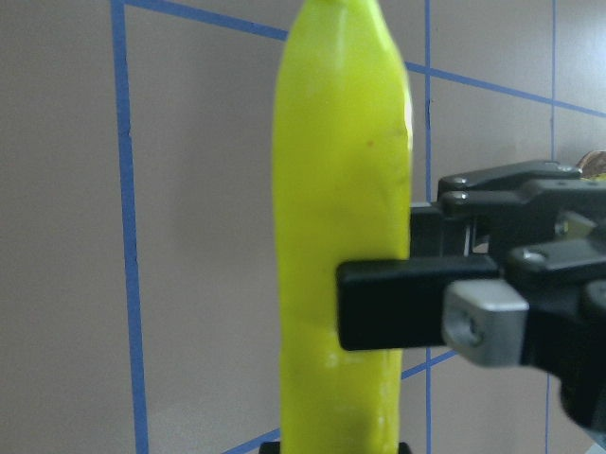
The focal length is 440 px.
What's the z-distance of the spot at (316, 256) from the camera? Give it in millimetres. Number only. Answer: 120
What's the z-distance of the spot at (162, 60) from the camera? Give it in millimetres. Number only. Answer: 353
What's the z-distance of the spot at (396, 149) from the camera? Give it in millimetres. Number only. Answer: 113
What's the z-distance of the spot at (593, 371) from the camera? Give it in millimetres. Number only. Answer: 85
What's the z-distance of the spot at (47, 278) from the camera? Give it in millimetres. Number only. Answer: 310
